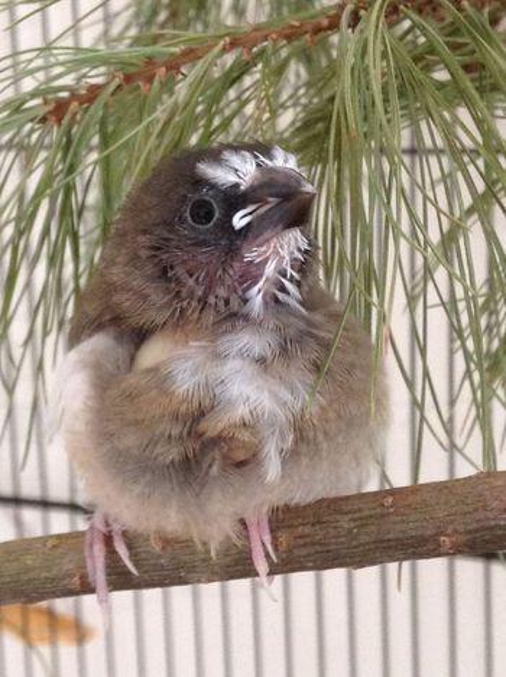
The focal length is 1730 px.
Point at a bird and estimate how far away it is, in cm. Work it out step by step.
Pixel: (213, 363)
Edges: (195, 540), (239, 146)
Span in pixels = sqrt((239 - 195)^2 + (540 - 146)^2) = 396 px
Actual span: about 7.0 cm
Depth = focal length * actual span / span in pixels = 1730 * 7.0 / 396 = 30.6 cm
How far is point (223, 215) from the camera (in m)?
0.309
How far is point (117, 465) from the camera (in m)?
0.302
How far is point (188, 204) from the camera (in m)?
0.314
